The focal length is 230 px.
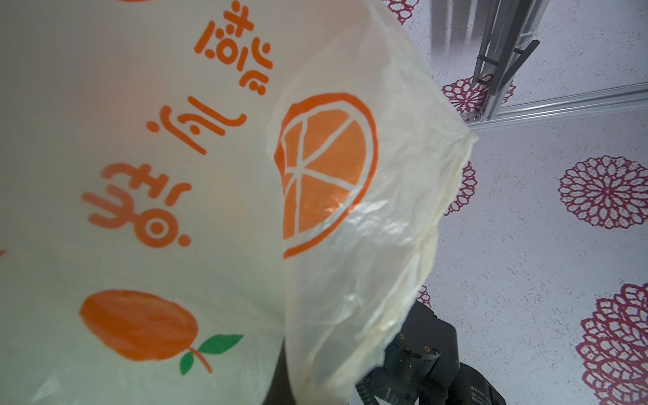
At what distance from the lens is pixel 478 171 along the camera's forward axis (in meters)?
0.692

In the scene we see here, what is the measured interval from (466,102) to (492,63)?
31.7 centimetres

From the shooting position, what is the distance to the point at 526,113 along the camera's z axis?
25.23 inches

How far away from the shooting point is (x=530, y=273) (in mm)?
597

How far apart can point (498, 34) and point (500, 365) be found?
2.360ft

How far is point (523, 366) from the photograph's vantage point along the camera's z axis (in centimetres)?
57.5

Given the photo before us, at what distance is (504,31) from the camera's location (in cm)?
32.9

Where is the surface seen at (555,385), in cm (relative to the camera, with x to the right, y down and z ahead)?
(59.4, 41.2, 54.5)

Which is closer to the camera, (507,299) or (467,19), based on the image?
(467,19)

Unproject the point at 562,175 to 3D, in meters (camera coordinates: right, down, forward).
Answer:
(0.677, -0.062, 0.603)

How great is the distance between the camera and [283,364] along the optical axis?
8.3 cm

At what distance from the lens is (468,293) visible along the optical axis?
0.652m

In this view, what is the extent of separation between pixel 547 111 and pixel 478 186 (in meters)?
0.243

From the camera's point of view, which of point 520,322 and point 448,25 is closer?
point 448,25

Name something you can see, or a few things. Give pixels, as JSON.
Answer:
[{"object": "film", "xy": [245, 210]}]

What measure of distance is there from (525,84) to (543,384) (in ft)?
2.273

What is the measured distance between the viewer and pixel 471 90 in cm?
60.8

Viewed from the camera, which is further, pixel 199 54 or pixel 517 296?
pixel 517 296
